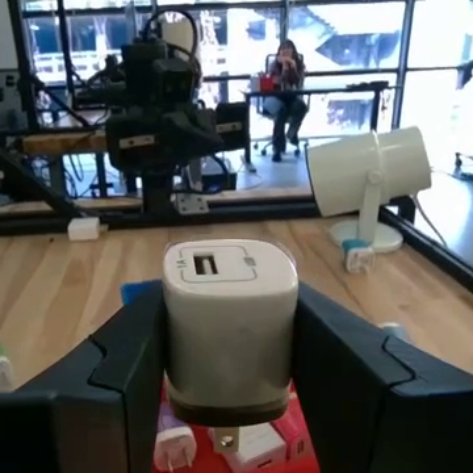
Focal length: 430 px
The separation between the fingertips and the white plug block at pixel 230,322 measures 0.8 in.
